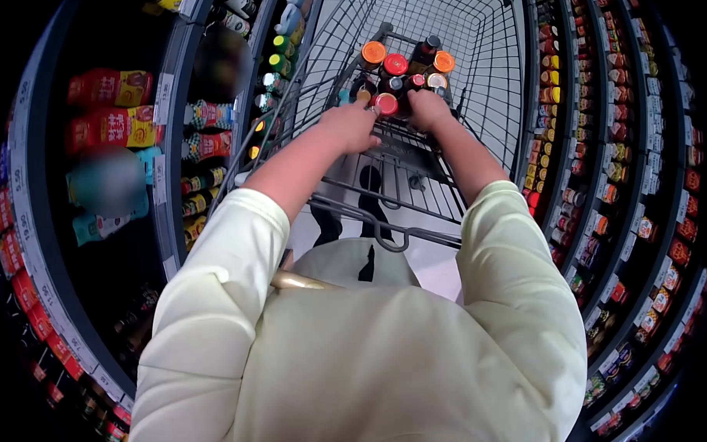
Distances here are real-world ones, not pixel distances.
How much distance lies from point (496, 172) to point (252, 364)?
1.205 ft

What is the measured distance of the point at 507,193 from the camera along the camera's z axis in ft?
0.835

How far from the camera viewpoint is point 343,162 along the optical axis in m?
1.169

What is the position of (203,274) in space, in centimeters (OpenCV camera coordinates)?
(-11.2, 4.1, 14.8)

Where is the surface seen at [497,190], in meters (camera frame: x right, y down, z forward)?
(0.188, -0.038, 0.265)

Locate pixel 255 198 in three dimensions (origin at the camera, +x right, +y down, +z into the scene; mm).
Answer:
(-87, -19, 197)

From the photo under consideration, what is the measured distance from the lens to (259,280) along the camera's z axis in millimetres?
192

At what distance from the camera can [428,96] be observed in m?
0.409

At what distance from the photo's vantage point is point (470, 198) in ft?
1.026

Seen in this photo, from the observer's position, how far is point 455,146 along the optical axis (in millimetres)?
344

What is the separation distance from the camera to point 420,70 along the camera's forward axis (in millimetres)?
550

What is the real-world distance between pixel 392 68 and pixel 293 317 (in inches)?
24.01

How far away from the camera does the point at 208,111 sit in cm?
47.3

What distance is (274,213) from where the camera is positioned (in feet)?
0.675
